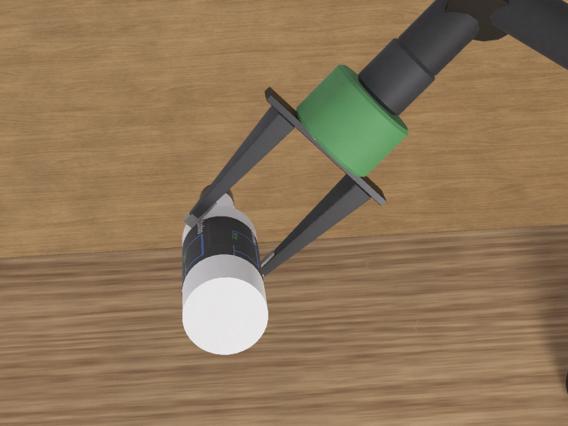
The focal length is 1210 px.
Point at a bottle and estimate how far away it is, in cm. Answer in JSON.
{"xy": [223, 280], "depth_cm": 83.6}
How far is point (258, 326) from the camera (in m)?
0.851
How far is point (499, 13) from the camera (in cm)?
86.8
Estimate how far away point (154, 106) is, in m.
1.940
